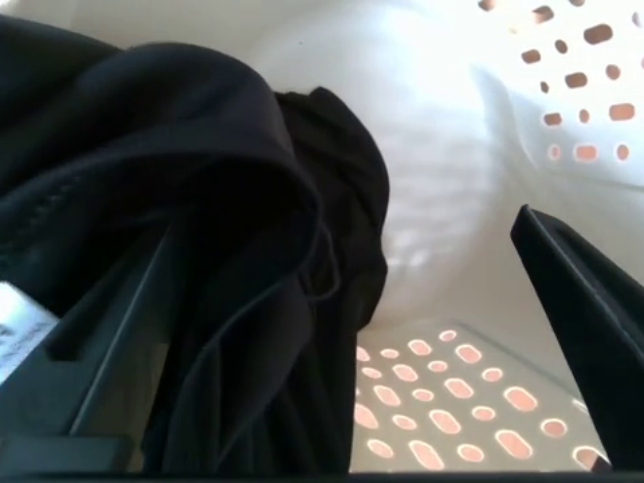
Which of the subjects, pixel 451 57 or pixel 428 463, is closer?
pixel 428 463

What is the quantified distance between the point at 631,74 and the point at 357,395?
1.020ft

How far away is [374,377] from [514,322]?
131mm

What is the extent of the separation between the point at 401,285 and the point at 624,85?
26.3 centimetres

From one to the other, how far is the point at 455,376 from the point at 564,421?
8.8 centimetres

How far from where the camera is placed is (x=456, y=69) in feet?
1.365

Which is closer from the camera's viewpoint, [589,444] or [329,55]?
[589,444]

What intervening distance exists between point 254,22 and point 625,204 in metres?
0.349

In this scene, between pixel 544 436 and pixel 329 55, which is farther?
pixel 329 55

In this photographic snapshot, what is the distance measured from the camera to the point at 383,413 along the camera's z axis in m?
0.312

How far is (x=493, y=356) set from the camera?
37.1cm

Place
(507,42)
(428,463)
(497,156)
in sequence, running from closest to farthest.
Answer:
(428,463), (507,42), (497,156)

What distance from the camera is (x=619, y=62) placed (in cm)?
31.4

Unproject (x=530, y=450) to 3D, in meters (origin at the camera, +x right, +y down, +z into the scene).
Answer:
(0.137, 0.137, 0.282)

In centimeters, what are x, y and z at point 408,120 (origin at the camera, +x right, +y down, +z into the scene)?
(8.8, -12.4, 44.1)

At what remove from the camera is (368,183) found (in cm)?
43.6

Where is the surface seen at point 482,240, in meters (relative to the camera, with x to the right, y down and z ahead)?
(0.168, -0.001, 0.454)

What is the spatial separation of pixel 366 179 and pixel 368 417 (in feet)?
0.748

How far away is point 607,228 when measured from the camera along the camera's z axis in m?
0.350

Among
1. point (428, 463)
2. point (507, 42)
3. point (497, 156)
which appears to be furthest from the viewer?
point (497, 156)

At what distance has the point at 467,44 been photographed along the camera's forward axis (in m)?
0.398

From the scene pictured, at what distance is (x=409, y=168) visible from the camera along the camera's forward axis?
0.456m

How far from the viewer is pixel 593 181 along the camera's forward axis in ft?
1.208
